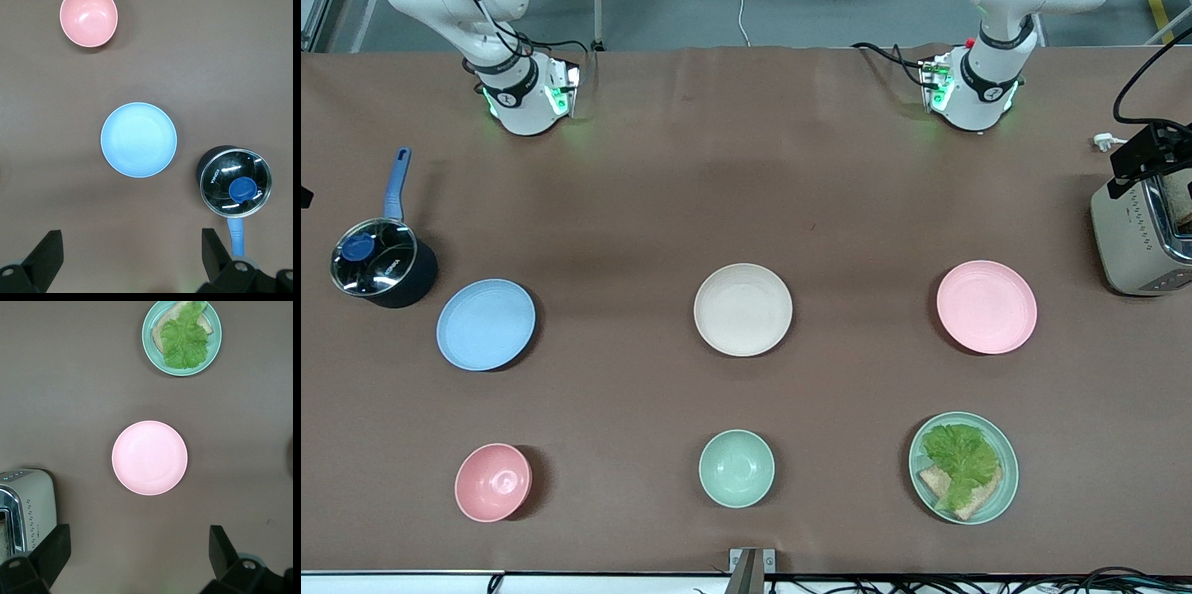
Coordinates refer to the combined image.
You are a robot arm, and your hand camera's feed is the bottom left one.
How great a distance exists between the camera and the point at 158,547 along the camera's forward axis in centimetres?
67.7

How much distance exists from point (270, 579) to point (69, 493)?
2.072ft

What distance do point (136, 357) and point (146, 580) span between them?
2.068ft

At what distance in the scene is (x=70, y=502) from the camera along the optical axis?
670 millimetres

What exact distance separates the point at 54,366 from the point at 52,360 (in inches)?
0.57

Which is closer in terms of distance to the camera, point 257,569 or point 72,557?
point 257,569

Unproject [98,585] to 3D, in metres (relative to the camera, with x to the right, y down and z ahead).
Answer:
(-0.142, 0.409, 0.698)

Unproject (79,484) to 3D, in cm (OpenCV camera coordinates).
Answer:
(-18.7, 10.4, 66.3)

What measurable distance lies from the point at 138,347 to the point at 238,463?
1.338 feet

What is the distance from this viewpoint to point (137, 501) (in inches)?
26.10

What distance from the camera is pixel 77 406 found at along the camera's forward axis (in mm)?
635

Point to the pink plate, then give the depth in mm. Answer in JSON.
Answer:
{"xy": [149, 458], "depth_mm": 641}

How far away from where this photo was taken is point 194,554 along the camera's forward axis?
67.5cm

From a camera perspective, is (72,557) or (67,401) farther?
(72,557)

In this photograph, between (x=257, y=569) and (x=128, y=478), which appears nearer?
(x=257, y=569)

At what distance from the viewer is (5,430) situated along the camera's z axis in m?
0.650

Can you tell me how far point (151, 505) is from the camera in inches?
26.09

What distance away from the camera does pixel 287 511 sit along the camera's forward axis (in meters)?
0.649
